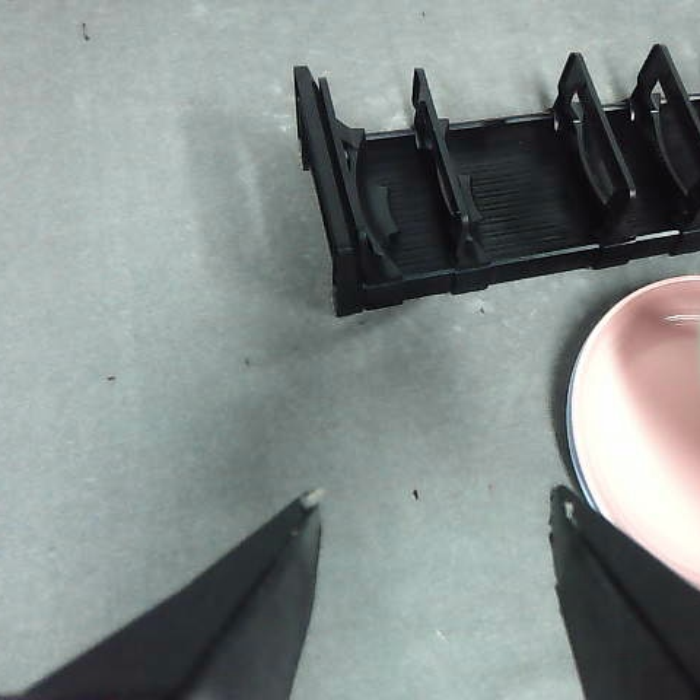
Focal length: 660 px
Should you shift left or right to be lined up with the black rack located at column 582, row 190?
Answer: Right.
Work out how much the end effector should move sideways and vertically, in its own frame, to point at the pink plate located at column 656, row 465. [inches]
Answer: 5.1 in right / 5.1 in down.
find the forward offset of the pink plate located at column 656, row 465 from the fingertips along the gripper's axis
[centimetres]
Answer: 23.8 cm.
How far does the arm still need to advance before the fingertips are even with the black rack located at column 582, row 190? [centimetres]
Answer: 34.7 cm.
